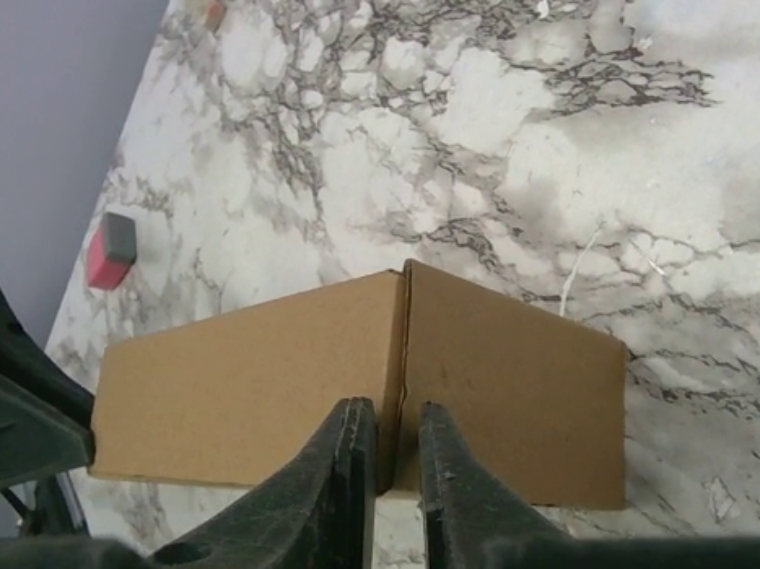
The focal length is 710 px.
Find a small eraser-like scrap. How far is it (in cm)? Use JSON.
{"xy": [111, 256], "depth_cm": 52.9}
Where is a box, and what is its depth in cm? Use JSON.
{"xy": [220, 387], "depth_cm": 20.7}
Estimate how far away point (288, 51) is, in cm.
42.3
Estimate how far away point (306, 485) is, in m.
0.096
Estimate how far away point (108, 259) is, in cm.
53.0
